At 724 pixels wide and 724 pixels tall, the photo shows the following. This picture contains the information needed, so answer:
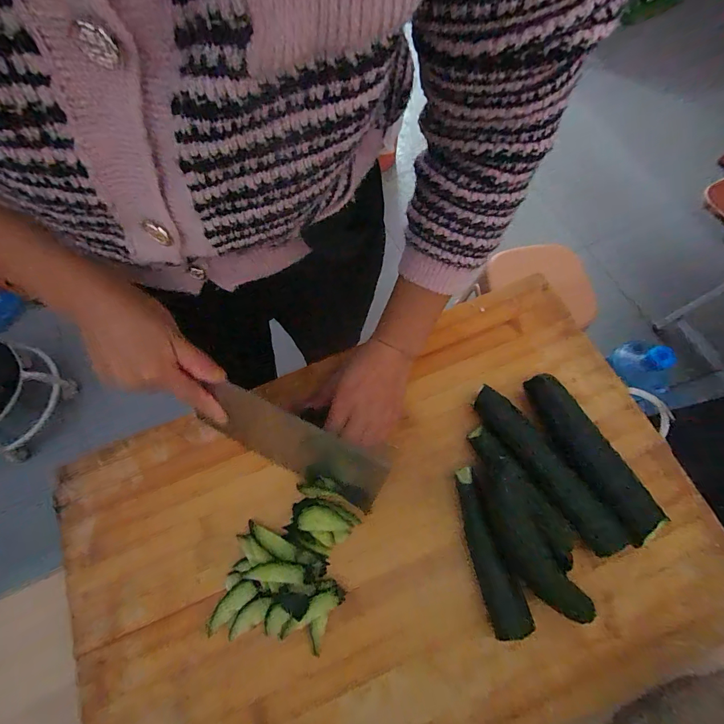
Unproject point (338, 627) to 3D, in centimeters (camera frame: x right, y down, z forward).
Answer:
(-2.0, 23.3, 33.0)

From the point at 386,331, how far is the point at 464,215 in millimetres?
124

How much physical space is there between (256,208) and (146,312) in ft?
0.492

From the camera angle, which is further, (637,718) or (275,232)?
(637,718)

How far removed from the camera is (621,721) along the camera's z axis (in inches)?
12.23

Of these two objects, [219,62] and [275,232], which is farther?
[275,232]

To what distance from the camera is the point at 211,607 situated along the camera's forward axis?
0.330 meters

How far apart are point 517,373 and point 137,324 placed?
0.355 m

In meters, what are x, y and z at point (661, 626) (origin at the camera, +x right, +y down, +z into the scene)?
(0.257, 0.227, 0.322)

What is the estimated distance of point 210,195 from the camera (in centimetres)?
18.3

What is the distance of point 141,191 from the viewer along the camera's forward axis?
18.7 cm

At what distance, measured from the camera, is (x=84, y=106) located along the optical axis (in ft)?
0.507

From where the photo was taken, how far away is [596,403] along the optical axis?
383 mm

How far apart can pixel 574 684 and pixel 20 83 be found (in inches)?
20.24

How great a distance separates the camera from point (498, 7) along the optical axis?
177mm

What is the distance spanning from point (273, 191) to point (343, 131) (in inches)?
1.77

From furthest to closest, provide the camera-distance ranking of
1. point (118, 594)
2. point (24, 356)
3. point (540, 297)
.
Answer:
point (24, 356) → point (540, 297) → point (118, 594)

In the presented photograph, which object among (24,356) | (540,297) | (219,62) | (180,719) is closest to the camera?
(219,62)

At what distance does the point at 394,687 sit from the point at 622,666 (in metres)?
0.193

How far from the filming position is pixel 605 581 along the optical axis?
0.322 meters

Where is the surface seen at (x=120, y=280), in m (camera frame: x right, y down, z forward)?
(-0.185, -0.062, 0.288)

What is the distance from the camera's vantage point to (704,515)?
33.9 cm

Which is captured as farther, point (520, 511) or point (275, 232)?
point (520, 511)
